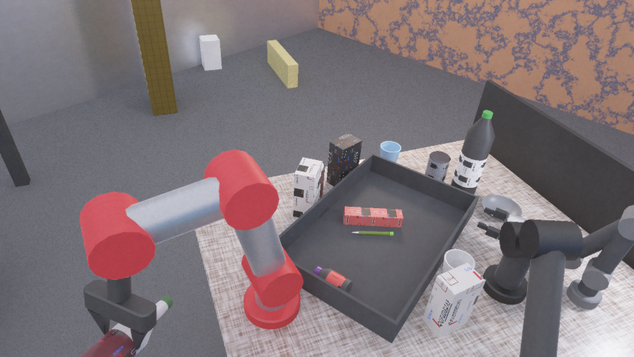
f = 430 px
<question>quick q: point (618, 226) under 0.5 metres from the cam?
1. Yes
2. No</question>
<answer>2.</answer>
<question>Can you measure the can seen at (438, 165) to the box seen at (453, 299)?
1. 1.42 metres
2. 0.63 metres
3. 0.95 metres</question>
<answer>2.</answer>
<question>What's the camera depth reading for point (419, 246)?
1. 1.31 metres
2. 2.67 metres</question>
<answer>1.</answer>
